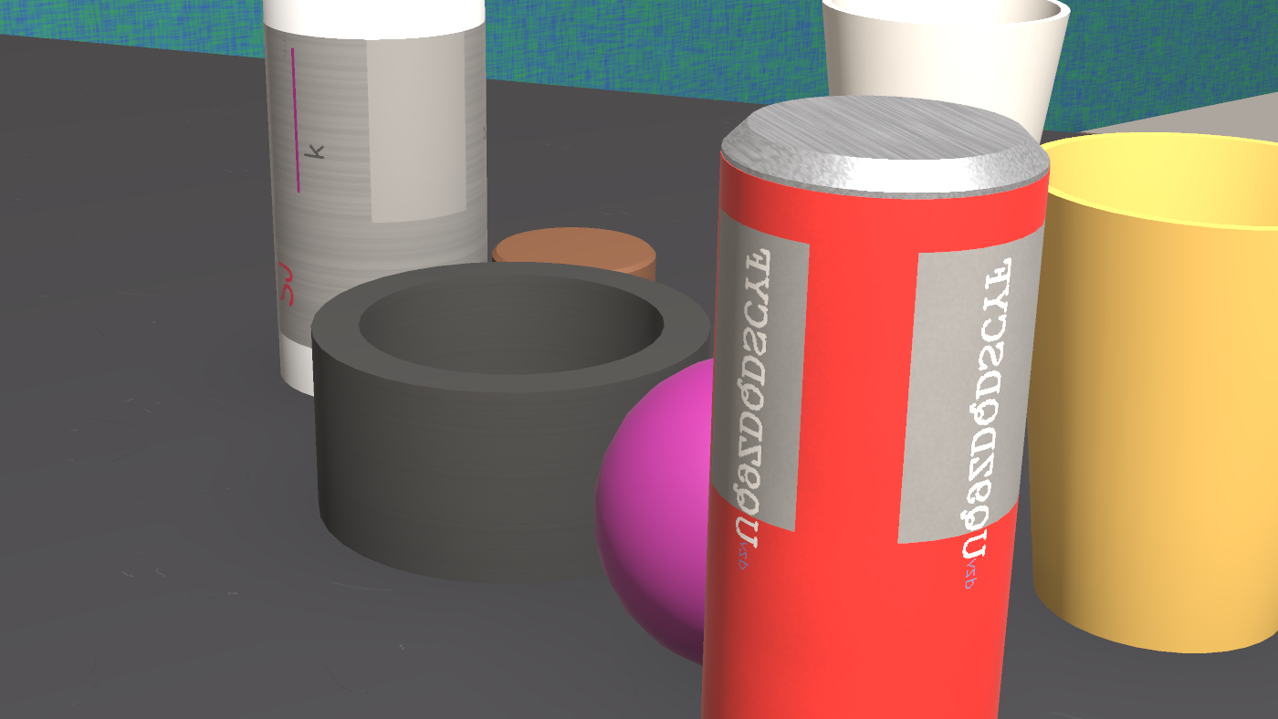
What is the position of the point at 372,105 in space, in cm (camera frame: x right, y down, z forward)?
(-7.3, -6.9, 52.3)

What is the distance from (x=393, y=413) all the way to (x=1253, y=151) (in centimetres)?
20.9

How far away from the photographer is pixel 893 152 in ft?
0.962

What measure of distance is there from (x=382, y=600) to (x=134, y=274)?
0.872 ft

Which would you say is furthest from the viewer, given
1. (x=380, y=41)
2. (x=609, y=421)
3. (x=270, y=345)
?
(x=270, y=345)

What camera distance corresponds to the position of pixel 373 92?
522 mm

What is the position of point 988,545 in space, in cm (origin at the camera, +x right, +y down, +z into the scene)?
(5.7, 3.1, 31.5)

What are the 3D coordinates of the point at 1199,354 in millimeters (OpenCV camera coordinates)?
(114, -1, 391)

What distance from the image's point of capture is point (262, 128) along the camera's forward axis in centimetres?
86.7

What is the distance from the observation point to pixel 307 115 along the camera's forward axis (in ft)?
1.733

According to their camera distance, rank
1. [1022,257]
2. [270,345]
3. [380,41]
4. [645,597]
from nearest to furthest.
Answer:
[1022,257] → [645,597] → [380,41] → [270,345]

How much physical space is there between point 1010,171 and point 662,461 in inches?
4.48

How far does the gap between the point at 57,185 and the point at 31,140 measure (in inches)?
3.12

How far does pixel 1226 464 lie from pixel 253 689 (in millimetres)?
209

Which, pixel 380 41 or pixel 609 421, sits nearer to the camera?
pixel 609 421

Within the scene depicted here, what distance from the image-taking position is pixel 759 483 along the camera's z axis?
31.2cm

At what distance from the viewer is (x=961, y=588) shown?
31.4 centimetres

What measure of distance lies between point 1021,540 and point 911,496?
181 mm

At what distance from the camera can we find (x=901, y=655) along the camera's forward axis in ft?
1.031

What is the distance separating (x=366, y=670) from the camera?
409 mm

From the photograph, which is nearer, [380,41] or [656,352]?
[656,352]

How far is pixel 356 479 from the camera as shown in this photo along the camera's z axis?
45.5 centimetres
